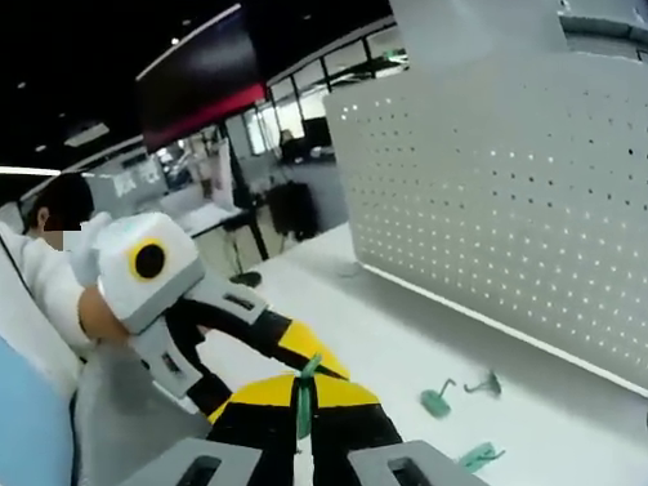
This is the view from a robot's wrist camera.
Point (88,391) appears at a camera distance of 0.16m.
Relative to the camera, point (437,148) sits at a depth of 0.34m.
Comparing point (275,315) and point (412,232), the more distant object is point (412,232).
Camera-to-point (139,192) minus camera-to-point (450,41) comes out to 2.38m.
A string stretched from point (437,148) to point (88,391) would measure 0.51m.
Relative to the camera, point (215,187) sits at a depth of 1.02m.
